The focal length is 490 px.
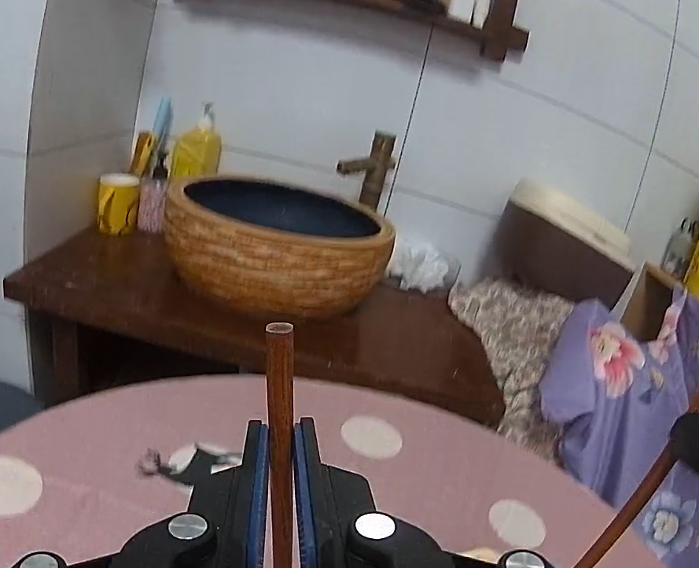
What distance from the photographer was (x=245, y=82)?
0.94 meters

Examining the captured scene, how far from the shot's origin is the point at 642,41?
0.88m

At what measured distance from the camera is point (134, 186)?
0.86 m

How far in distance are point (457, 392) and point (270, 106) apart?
0.68m

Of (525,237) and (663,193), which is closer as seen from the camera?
(525,237)

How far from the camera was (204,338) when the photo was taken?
62.7cm

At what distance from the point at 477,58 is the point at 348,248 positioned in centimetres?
57.7

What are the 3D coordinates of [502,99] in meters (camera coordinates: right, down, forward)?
(0.338, -0.396, 0.955)

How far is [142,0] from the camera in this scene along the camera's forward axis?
79.8 cm

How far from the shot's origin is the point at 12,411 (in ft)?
2.21

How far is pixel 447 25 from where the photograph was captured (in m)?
0.84

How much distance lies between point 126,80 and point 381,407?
2.646ft

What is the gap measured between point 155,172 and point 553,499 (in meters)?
0.87

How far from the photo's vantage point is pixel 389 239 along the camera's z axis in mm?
751

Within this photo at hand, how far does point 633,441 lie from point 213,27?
1.10 meters

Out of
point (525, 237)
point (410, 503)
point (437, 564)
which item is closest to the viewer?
point (437, 564)

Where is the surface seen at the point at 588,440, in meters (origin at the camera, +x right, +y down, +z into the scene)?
(0.361, 0.222, 0.624)

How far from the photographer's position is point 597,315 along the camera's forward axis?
73.6 centimetres

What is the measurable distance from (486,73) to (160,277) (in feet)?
2.53

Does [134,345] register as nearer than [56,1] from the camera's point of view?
No

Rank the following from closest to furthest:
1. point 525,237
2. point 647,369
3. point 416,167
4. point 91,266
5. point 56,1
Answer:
1. point 56,1
2. point 647,369
3. point 91,266
4. point 525,237
5. point 416,167

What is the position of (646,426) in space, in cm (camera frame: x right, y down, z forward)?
(48.7, 21.5, 64.6)

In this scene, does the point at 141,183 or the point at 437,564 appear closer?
the point at 437,564
